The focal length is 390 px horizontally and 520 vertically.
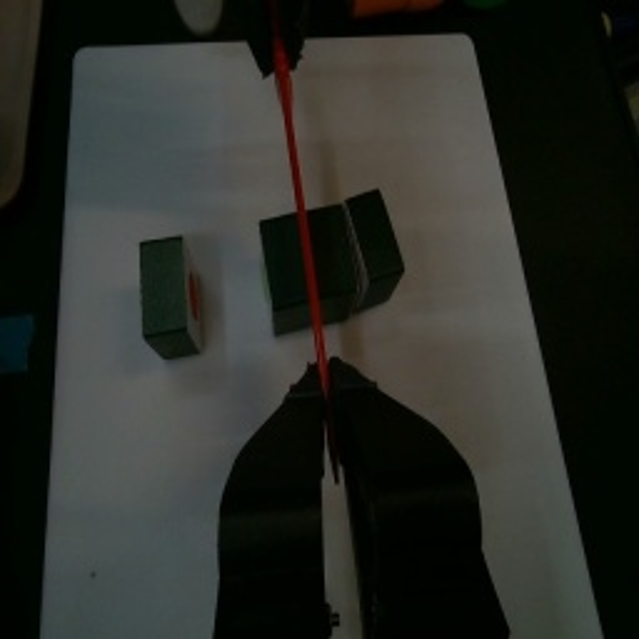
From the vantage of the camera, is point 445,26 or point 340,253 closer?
point 340,253

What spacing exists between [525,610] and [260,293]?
174mm

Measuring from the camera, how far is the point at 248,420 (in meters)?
0.19

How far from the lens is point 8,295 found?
0.644 feet

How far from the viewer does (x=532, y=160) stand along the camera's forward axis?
232mm

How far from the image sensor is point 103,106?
222 millimetres

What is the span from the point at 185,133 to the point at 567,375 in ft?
0.77

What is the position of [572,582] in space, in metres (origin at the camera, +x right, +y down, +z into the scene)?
(0.122, 0.093, 0.184)

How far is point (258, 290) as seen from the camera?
0.671ft

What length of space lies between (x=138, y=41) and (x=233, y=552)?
0.813 feet

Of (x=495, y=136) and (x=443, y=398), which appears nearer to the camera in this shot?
(x=443, y=398)

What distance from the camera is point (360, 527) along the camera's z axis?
0.11 m

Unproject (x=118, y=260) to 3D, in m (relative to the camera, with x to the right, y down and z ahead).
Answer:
(-0.107, -0.026, 0.203)

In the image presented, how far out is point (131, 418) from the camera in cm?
18.7

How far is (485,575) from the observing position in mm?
71

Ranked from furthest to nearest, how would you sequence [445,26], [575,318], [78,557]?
1. [445,26]
2. [575,318]
3. [78,557]

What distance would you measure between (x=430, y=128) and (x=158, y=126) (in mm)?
161

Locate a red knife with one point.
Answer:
[308, 258]
